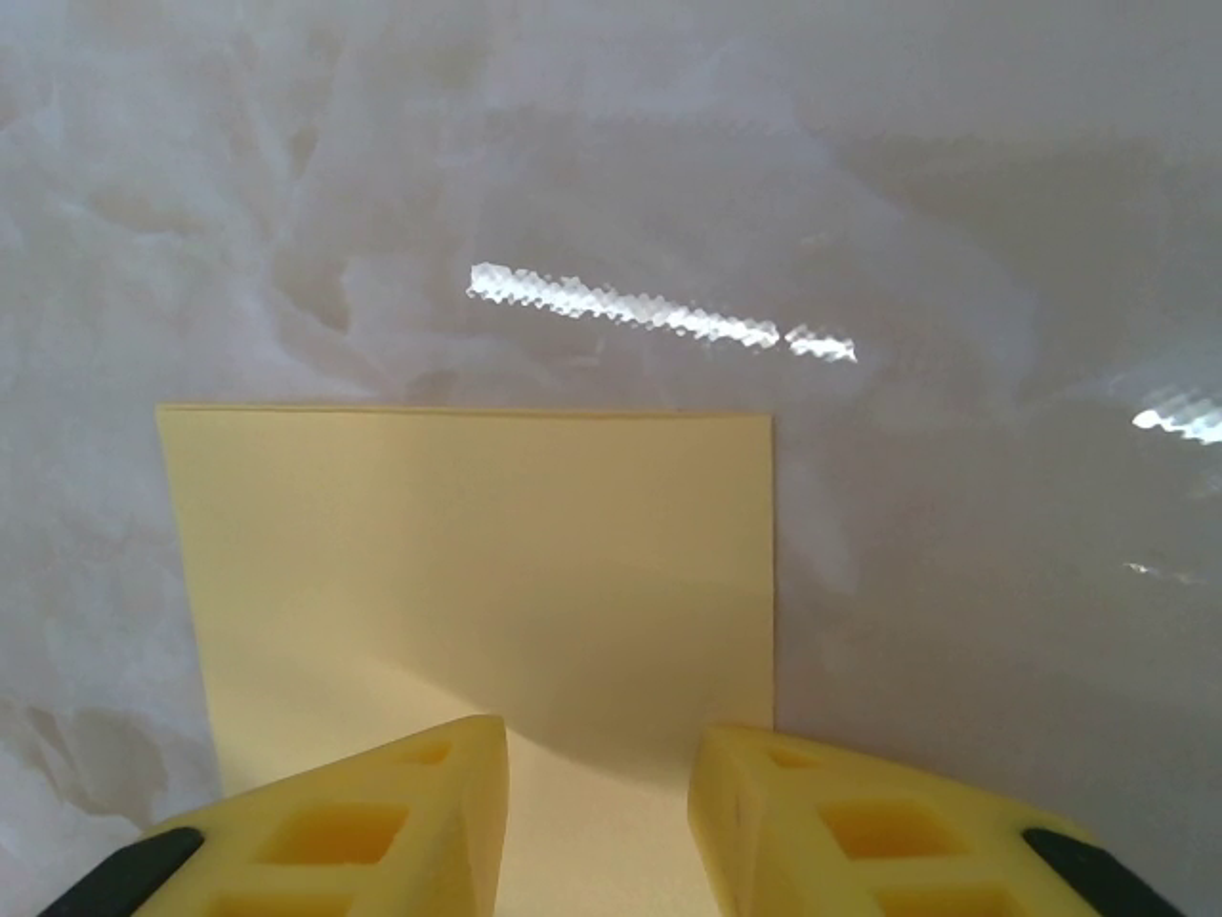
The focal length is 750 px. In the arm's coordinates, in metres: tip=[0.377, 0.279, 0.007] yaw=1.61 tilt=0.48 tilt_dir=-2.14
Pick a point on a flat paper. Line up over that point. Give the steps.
Flat paper: at (480, 554)
Going straight down, the gripper lands at: (624, 740)
Error right in the image ≈ -0.019 m
Error up in the image ≈ 0.022 m
Image right, in the arm's axes = (cos(yaw), sin(yaw)) = (cos(1.61), sin(1.61)) = (-0.039, 0.999)
Image up, in the arm's axes = (-sin(yaw), cos(yaw)) = (-0.999, -0.039)
Move = error right × image right + error up × image up = -0.019 × (-0.039, 0.999) + 0.022 × (-0.999, -0.039) = (-0.021, -0.020) m
Goal = tip + move = (0.377, 0.279) + (-0.021, -0.020) = (0.356, 0.259) m
Distance to move = √((-0.021)² + (-0.020)²) = 0.029 m
Already lined up (within 0.02 m)? 0.029 ≥ 0.02, so no
